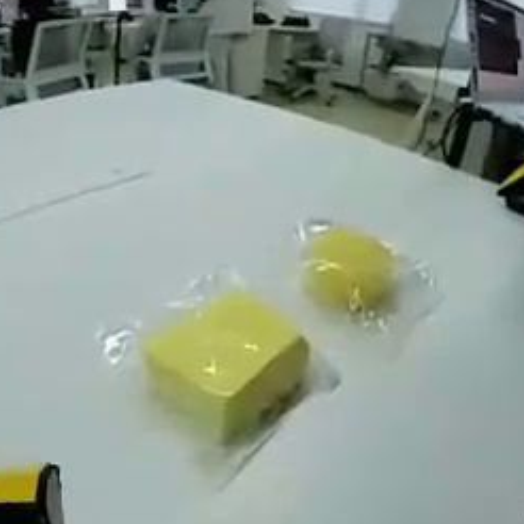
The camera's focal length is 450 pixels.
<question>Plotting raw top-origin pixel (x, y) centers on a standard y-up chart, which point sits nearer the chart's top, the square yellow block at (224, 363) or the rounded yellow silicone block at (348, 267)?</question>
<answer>the square yellow block</answer>
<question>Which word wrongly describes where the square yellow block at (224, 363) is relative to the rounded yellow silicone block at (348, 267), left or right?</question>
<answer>right</answer>
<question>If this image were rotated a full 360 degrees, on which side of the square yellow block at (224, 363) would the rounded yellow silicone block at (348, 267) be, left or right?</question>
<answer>right</answer>
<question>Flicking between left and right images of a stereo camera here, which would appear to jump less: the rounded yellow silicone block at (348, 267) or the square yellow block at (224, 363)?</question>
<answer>the rounded yellow silicone block</answer>
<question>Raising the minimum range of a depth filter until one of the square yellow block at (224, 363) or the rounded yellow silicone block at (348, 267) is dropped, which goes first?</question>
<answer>the square yellow block</answer>
